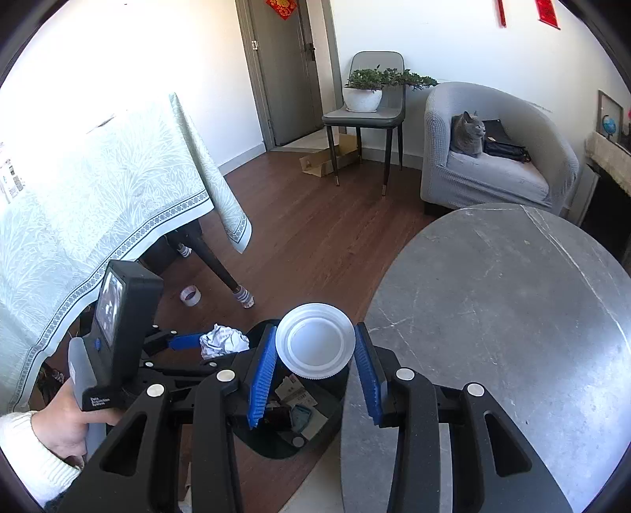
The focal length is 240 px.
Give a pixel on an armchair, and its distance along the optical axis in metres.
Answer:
(493, 178), 0.708 metres

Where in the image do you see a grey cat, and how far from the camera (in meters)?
(469, 132), 0.667 meters

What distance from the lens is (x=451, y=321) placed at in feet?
0.509

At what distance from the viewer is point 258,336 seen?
18.10 inches

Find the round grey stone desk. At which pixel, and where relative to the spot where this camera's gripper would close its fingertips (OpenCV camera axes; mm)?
(513, 316), offset (160, 4, 15)

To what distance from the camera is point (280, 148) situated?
2.122m

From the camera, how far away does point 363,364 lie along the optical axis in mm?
91

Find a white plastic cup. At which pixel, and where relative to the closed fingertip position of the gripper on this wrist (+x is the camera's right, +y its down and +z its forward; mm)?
[316, 341], offset (0, 3, -6)

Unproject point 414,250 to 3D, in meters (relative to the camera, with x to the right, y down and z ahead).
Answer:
(0.092, -0.015, 0.211)

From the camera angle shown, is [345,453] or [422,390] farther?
[345,453]

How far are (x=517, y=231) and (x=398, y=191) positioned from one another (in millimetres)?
1163

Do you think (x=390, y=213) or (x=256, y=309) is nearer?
(x=256, y=309)

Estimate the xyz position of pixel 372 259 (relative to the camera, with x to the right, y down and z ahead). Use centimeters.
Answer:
(22.5, -2.4, 93.5)

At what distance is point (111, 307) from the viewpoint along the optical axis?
0.122 metres

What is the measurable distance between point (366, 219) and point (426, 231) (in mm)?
926

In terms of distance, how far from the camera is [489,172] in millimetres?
706

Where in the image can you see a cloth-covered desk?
(99, 190)

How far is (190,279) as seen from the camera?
997 mm

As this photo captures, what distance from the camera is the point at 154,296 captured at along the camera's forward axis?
140mm

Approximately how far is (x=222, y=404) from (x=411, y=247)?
0.202 metres

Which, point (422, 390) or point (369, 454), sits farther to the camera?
point (369, 454)

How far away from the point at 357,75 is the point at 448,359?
1.303 m
